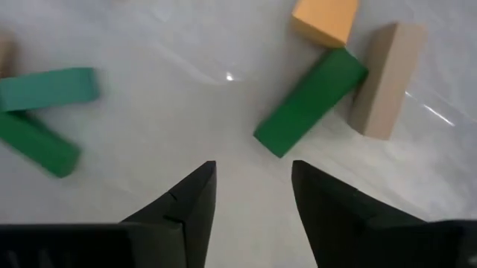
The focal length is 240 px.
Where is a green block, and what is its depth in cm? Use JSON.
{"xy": [338, 73], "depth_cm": 14.0}
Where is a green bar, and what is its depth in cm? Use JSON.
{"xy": [25, 133], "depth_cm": 18.3}
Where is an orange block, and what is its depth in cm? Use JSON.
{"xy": [323, 17], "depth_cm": 11.8}
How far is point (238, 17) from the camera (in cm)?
15.5
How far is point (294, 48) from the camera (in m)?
0.15
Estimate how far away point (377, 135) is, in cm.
13.5
